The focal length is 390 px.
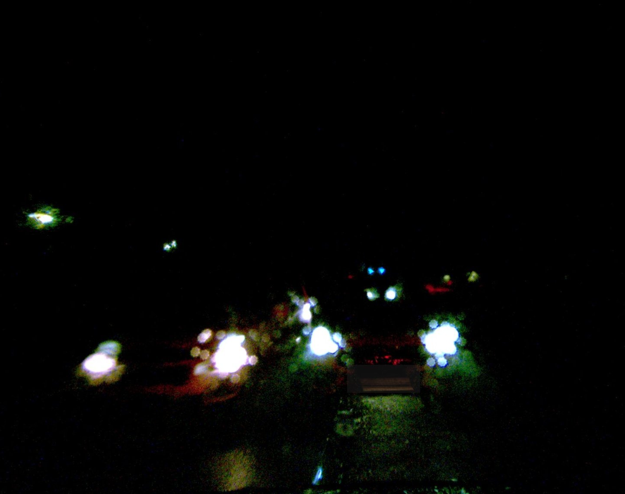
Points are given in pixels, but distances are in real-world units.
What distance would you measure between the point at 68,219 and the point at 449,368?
61592 millimetres

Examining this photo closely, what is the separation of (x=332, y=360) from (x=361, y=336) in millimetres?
471

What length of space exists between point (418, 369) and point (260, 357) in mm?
2068

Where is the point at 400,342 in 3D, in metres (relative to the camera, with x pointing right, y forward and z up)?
(1.01, 4.42, -1.10)

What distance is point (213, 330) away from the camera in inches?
187

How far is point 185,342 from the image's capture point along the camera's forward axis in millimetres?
4847

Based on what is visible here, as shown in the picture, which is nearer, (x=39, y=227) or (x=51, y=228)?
(x=51, y=228)

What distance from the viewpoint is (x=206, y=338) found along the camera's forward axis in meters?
4.95

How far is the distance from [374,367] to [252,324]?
1679 mm

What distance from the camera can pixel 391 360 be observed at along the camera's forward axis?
13.6ft

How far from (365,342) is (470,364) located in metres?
3.76

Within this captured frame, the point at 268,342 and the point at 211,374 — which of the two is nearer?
the point at 211,374

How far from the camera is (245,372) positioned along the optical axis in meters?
4.67

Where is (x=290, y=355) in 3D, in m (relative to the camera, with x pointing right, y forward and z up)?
(-0.35, 6.30, -1.72)

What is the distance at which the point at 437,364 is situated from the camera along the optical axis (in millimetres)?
4369

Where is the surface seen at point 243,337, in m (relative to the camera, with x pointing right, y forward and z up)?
(-0.83, 4.98, -1.11)

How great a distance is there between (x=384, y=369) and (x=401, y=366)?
199 mm

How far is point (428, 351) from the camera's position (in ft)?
14.4

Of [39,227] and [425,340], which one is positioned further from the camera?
[39,227]

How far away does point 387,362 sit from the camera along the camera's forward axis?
4387 mm

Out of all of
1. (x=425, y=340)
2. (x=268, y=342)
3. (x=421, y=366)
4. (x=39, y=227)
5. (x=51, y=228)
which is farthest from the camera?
(x=39, y=227)

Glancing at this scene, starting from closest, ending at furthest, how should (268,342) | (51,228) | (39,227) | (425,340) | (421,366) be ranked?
(421,366), (425,340), (268,342), (51,228), (39,227)

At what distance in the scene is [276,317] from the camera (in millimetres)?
5720
